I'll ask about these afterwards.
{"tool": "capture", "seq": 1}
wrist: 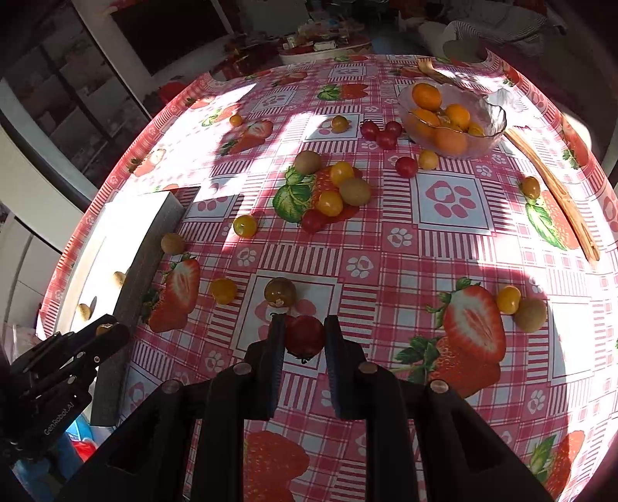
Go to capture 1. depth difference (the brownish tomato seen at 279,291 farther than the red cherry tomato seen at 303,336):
2 inches
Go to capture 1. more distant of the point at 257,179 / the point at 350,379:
the point at 257,179
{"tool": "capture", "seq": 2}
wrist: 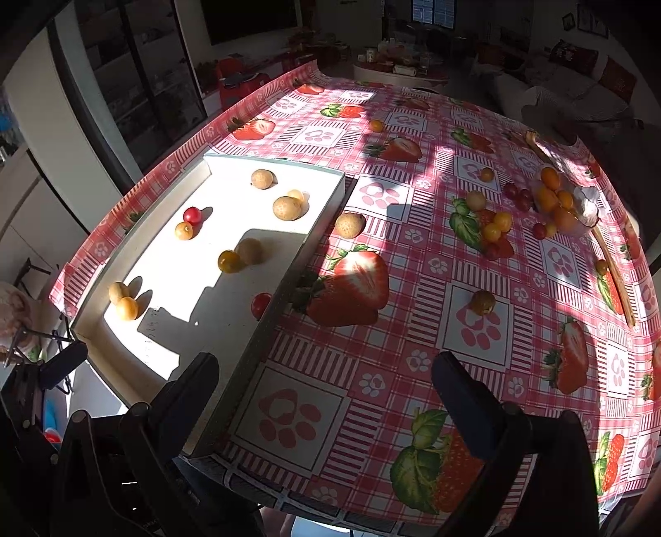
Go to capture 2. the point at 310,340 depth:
8 inches
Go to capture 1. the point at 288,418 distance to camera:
5 inches
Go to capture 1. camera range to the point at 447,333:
5 inches
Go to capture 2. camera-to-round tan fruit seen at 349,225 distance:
9 inches
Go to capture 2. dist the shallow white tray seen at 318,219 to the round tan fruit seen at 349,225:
1 inch
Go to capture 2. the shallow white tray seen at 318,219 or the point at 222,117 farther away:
the point at 222,117
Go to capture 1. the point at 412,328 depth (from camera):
6 inches
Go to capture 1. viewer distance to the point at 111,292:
9 inches
